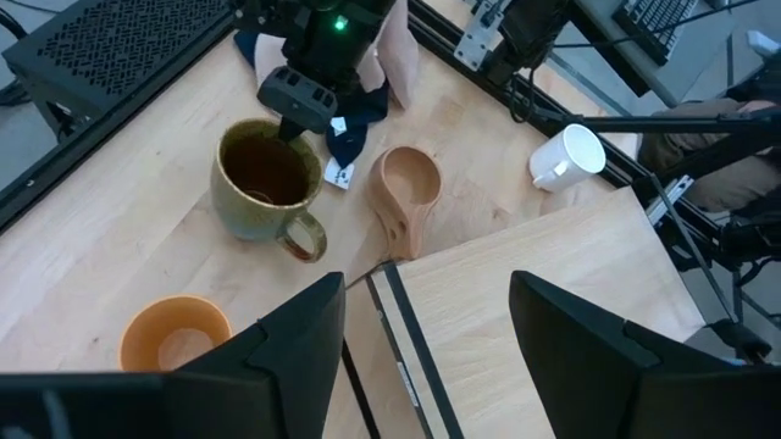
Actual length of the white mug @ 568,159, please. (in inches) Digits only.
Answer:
4.6
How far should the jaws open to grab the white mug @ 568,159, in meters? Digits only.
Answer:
0.081
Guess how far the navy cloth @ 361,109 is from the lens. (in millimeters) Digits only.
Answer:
554
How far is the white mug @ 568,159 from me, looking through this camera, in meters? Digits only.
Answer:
0.599
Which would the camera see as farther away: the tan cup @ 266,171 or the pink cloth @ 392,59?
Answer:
pink cloth
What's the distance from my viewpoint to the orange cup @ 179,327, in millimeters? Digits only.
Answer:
378
